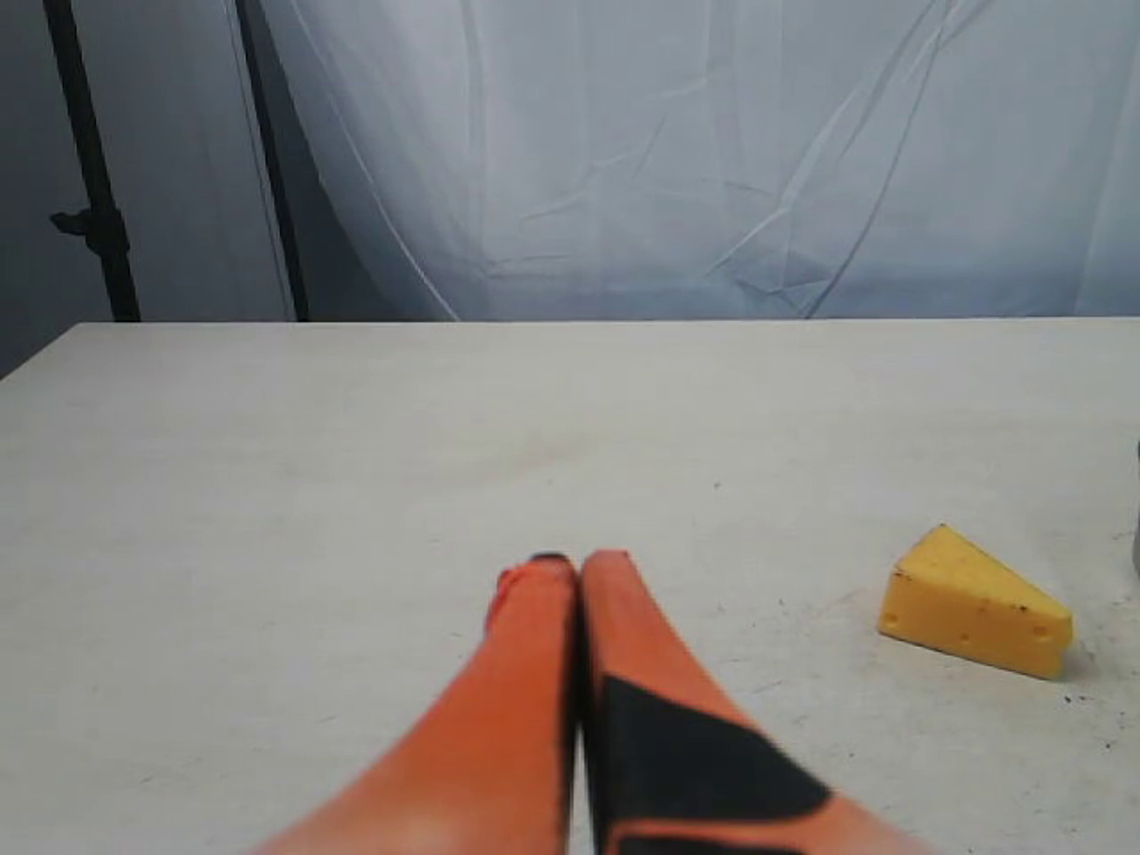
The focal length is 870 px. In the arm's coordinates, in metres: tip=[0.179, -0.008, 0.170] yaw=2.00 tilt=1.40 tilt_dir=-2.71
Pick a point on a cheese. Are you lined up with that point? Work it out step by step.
Cheese: pixel (975, 604)
Going straight down, the gripper lands: below the picture
Offset right in the picture ≈ 0.164 m
Offset up in the picture ≈ 0.177 m
Picture right, in the arm's axes = (cos(yaw), sin(yaw)) = (cos(2.00), sin(2.00)) = (-0.416, 0.909)
Picture up, in the arm's axes = (-sin(yaw), cos(yaw)) = (-0.909, -0.416)
Move = offset right × picture right + offset up × picture up = 0.164 × (-0.416, 0.909) + 0.177 × (-0.909, -0.416) = (-0.229, 0.075) m
New position = tip + move = (0.179, -0.008) + (-0.229, 0.075) = (-0.050, 0.067) m
Distance to move = √((-0.229)² + 0.075²) = 0.241 m
Lined up (within 0.02 m)? 0.241 ≥ 0.02, so no
